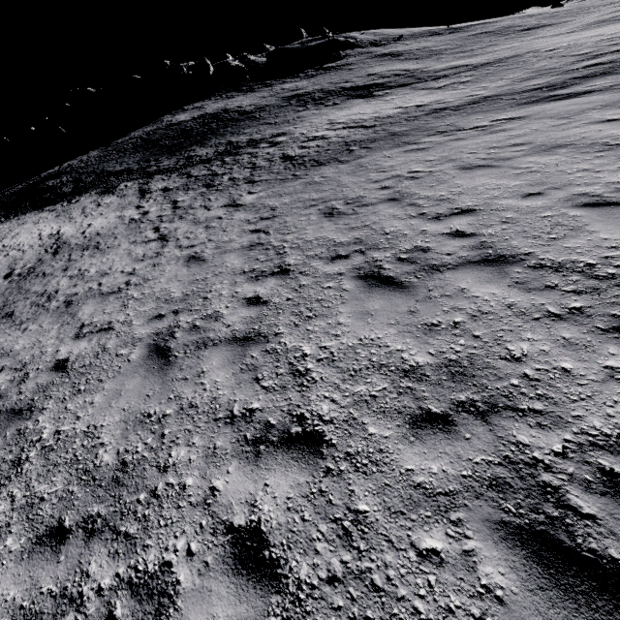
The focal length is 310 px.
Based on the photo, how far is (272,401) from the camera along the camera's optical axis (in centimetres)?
389

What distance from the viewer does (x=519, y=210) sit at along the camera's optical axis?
598 centimetres

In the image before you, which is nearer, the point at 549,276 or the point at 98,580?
the point at 98,580

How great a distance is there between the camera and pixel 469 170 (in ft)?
28.1

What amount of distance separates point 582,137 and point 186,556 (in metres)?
12.1

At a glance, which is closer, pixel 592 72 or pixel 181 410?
pixel 181 410

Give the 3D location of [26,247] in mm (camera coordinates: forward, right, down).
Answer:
(16953, -15496, -3417)

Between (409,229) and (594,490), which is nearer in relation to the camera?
(594,490)

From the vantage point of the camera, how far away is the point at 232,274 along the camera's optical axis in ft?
24.2

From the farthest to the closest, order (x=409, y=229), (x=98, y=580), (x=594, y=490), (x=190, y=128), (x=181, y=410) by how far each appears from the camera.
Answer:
(x=190, y=128), (x=409, y=229), (x=181, y=410), (x=98, y=580), (x=594, y=490)

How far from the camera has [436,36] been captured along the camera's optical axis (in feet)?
178

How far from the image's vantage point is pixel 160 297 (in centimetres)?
747

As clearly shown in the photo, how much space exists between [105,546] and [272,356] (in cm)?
267

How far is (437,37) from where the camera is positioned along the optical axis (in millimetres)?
52719

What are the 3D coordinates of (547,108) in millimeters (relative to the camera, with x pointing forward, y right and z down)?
(11695, 8972, -7584)

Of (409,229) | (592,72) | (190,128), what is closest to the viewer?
(409,229)

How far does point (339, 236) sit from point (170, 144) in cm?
3210

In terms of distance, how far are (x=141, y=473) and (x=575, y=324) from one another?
17.3 feet

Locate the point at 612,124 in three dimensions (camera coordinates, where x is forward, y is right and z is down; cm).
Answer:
(841, 821, -503)

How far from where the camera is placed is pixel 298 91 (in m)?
37.2

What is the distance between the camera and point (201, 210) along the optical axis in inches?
545

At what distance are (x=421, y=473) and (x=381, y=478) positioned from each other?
1.18ft

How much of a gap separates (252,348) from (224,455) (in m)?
1.75
